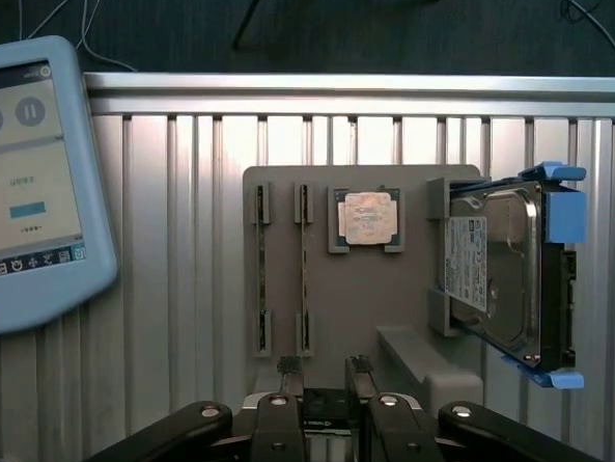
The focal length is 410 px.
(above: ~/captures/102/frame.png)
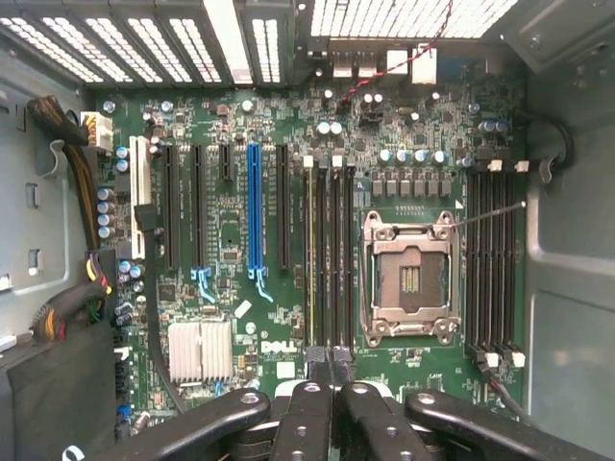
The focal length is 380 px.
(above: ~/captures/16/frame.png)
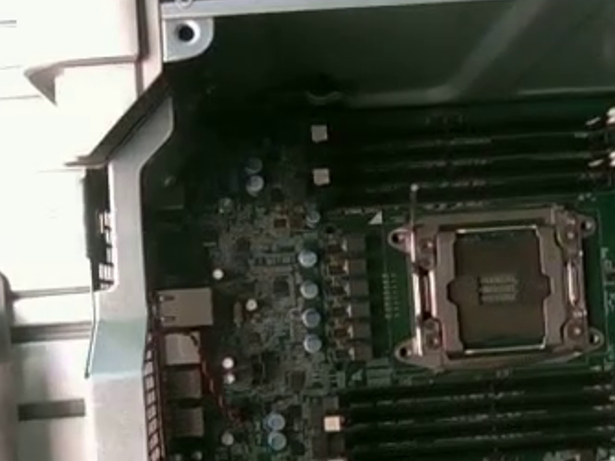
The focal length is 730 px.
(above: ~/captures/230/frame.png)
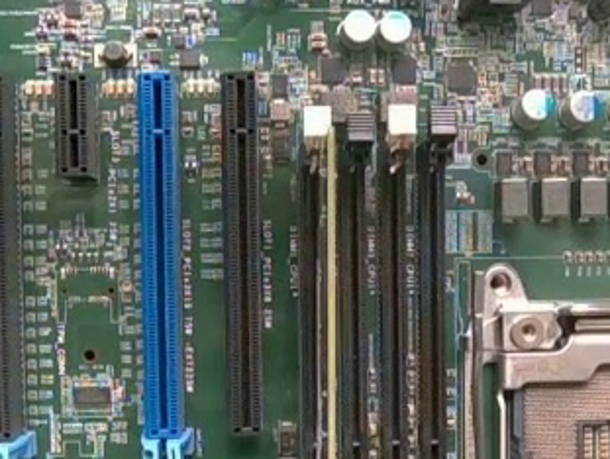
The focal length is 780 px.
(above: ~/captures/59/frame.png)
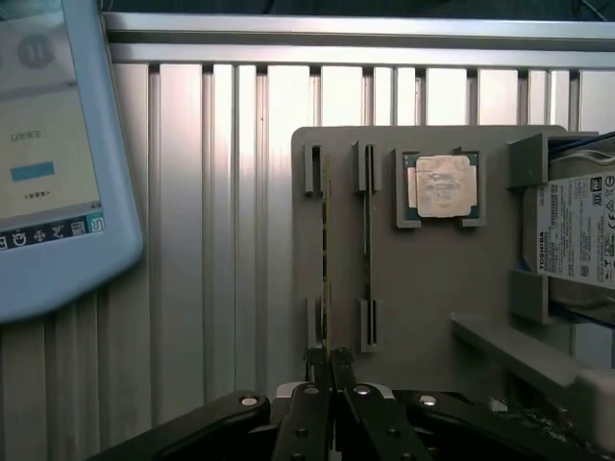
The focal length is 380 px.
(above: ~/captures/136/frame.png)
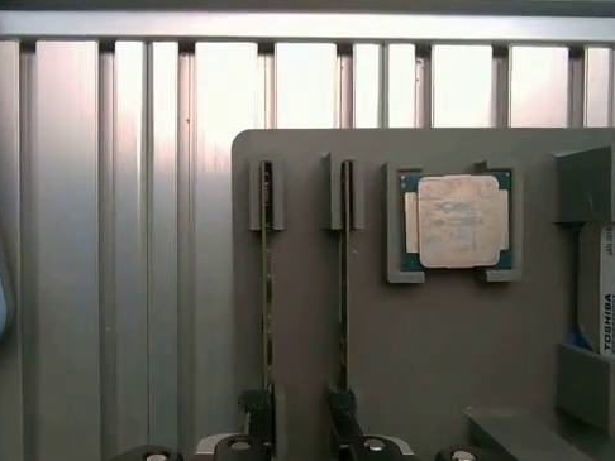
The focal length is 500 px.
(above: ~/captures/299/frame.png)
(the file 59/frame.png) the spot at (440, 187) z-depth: 201 millimeters
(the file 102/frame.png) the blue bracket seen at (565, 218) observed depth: 208 millimeters
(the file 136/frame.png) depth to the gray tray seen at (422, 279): 281 millimeters
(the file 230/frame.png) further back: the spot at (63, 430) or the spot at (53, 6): the spot at (63, 430)
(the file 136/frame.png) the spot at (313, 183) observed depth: 270 millimeters
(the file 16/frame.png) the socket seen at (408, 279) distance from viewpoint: 286 millimeters
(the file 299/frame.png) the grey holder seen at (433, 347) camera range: 252 millimeters
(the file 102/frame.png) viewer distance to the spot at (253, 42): 1164 millimeters
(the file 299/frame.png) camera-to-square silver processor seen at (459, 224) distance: 240 millimeters
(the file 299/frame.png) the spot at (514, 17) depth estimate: 265 millimeters
